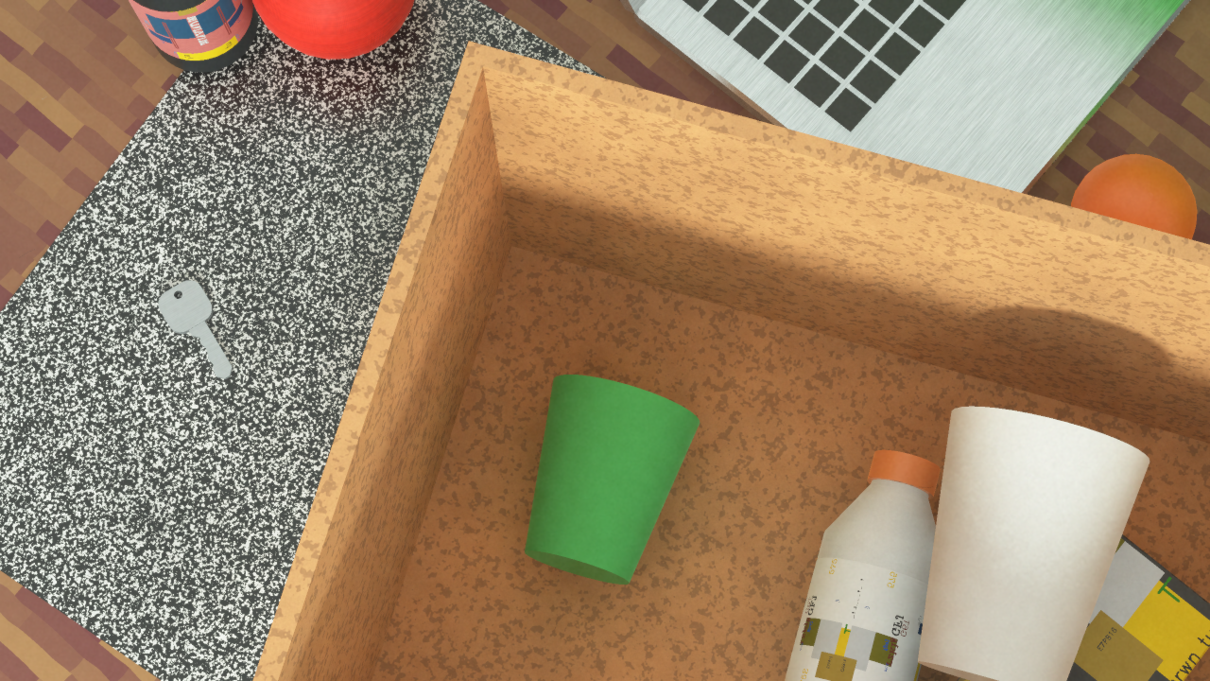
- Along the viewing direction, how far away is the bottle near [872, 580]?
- About 80.1 cm.
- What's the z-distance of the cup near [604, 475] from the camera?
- About 80.3 cm.
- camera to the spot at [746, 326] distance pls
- About 88.5 cm.
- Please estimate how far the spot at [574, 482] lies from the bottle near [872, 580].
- About 13.3 cm.
